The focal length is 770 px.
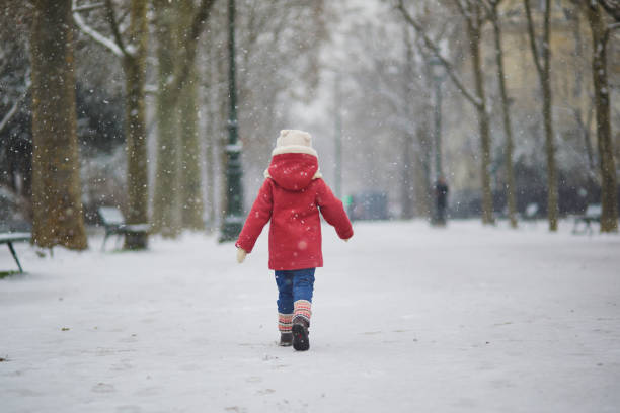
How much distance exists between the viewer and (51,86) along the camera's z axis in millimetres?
14812

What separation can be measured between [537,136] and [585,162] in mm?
5625

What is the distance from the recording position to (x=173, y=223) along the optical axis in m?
21.6

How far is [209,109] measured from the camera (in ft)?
99.6

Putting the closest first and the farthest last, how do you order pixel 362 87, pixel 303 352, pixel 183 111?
1. pixel 303 352
2. pixel 183 111
3. pixel 362 87

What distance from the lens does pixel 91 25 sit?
19219mm

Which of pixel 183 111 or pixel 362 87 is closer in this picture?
pixel 183 111

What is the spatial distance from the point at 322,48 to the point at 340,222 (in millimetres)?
25285

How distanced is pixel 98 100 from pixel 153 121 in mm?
3591

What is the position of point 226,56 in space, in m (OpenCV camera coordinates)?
(-3.09, -5.57, 28.47)

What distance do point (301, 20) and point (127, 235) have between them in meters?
14.1

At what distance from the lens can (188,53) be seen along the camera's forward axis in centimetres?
1788

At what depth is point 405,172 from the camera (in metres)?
45.2

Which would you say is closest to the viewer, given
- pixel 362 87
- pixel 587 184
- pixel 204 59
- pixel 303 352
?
pixel 303 352

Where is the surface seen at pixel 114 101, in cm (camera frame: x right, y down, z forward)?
(-627, -337, 2472)

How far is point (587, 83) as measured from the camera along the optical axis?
28.4 m

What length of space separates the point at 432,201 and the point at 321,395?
87.7 feet

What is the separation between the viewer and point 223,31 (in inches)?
1107

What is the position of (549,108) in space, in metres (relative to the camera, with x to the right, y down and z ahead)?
(7.01, -2.86, 22.50)

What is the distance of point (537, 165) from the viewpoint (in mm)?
37188

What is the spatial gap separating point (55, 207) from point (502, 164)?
27.6 metres

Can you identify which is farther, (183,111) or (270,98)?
(270,98)

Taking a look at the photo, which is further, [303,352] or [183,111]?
[183,111]
